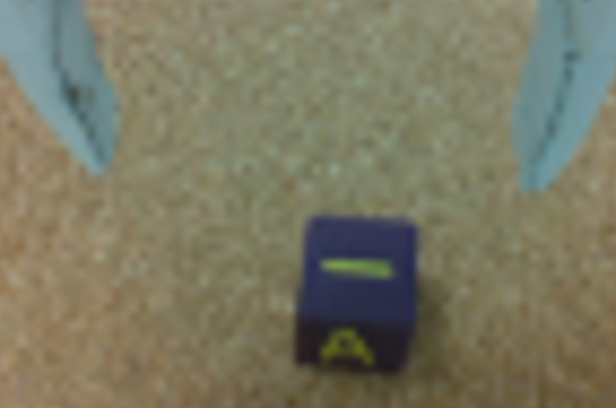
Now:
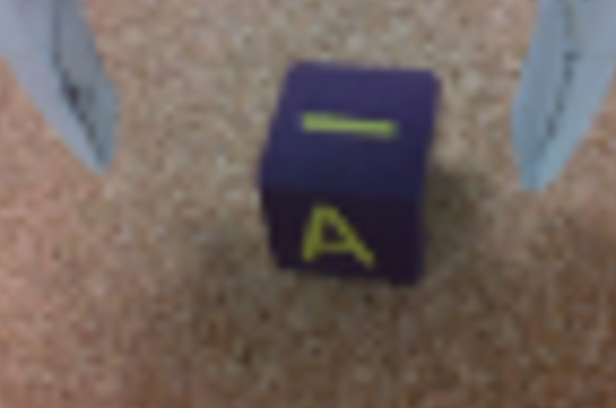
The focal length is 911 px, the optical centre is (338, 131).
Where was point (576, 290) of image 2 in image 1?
[514, 372]
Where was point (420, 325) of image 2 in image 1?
[406, 405]
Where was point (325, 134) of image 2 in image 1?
[342, 275]
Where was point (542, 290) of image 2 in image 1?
[490, 373]
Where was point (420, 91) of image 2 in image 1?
[407, 238]
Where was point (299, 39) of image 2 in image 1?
[289, 165]
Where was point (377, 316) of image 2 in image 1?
[374, 399]
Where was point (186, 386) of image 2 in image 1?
out of view
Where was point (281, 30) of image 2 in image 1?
[274, 158]
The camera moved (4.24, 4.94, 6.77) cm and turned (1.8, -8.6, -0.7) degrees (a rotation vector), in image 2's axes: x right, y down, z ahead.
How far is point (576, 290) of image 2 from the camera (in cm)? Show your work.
Match in image 1: (514, 372)
Lens distortion: small
Corrected for the turn = (514, 372) rotated by (-1.8, 8.6, 0.7) degrees = (660, 417)
Shift in y = 417 - 290 = 127 px
Pixels from centre = 417 - 131 = 286 px
Depth = (focal length × move down - pixels from centre × move ahead) / shift = (911 × 4.94 - 286 × 6.77) / 127 = (4500.34 - 1936.22) / 127 = 2564.12 / 127 = 20.2 cm
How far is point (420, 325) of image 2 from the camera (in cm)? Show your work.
Match in image 1: (406, 405)
Lens distortion: small
Corrected for the turn = (406, 405) rotated by (-1.8, 8.6, 0.7) degrees = (544, 445)
Shift in x = 544 - 420 = 124 px
Pixels from centre = 544 - 338 = 206 px
Depth = (focal length × move right - pixels from centre × move ahead) / shift = (911 × 4.24 - 206 × 6.77) / 124 = (3862.64 - 1394.62) / 124 = 2468.02 / 124 = 19.9 cm
